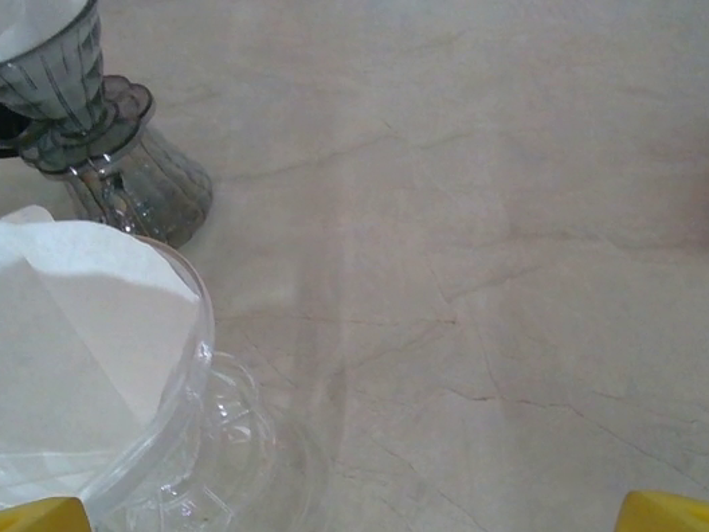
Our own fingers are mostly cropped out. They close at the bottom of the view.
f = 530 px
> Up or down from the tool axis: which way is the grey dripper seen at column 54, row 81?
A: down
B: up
B
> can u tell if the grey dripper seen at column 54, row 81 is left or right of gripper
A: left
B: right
A
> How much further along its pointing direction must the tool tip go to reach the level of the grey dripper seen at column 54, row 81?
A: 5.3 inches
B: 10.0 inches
B
